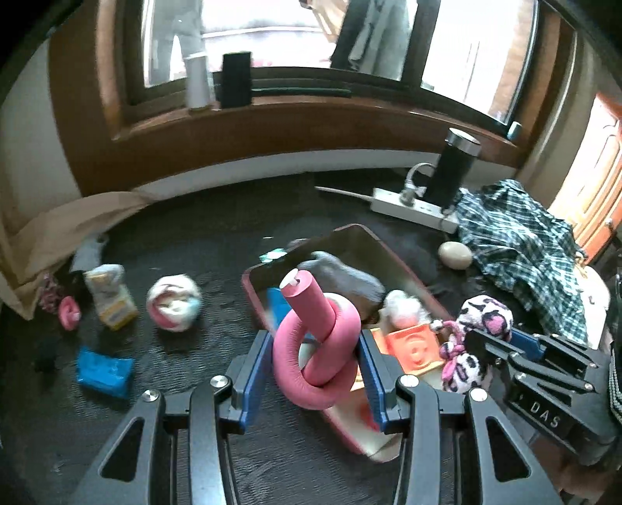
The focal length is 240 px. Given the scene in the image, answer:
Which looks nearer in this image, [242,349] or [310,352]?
[310,352]

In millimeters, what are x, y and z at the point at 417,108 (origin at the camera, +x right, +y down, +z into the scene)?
(278, -442, 488)

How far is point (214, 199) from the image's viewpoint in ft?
1.332

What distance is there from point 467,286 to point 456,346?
0.822ft

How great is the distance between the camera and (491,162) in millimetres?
688

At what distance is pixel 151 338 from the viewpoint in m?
0.245

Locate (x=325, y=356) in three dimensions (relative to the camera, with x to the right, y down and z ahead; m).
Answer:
(0.006, 0.039, 0.110)

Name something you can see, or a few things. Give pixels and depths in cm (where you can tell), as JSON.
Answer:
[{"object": "blue pack", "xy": [103, 371]}, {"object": "blue packet", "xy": [278, 307], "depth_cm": 22.1}, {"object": "orange block", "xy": [411, 350], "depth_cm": 21.9}, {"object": "grey sock", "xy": [345, 280], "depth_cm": 25.9}, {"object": "knotted pink foam roller", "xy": [314, 346]}, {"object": "pink-rimmed tray", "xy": [373, 241], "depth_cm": 31.2}]

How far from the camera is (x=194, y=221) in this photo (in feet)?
1.208

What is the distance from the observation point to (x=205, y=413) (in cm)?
5.9

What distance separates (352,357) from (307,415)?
5.97 inches

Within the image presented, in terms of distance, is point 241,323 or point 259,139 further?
point 259,139

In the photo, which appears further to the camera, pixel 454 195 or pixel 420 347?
pixel 454 195

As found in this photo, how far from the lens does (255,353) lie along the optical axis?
0.096 meters

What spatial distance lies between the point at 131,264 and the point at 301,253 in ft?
0.906

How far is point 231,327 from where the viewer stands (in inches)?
10.69

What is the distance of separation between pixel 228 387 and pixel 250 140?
1.436 feet

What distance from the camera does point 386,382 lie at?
0.076m
